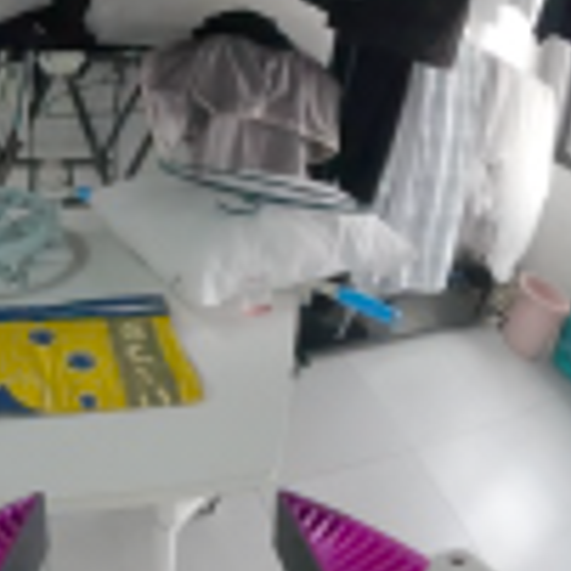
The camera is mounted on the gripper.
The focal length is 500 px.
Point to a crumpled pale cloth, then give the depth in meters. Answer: (240, 251), 0.68 meters
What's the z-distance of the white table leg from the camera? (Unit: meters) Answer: 0.88 meters
